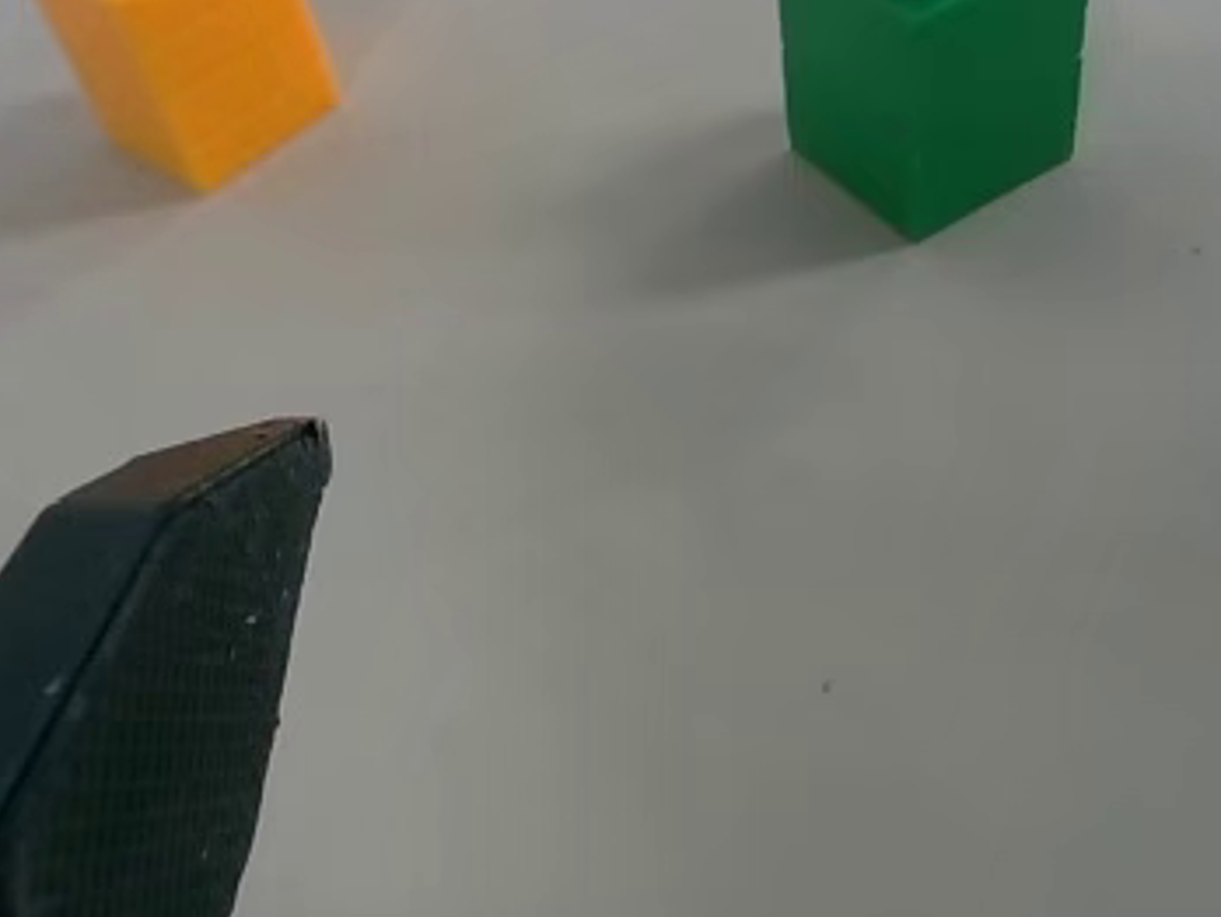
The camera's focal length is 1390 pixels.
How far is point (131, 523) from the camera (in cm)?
7.4
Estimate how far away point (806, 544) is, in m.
0.168
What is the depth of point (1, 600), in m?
0.068
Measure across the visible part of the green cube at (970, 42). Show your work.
Real size ≈ 4.5 cm
Opposite edges: (785, 42), (1082, 42)
Size in pixels = 1082 - 785 = 297 px
